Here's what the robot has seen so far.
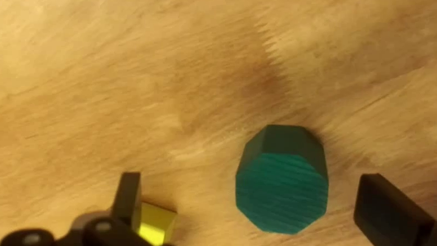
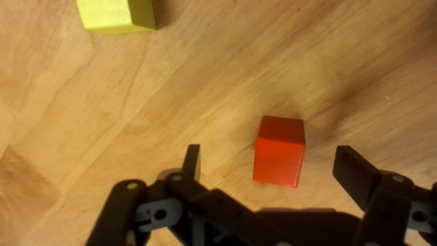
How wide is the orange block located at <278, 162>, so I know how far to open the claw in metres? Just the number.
0.028

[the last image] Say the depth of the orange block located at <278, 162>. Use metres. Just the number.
0.151

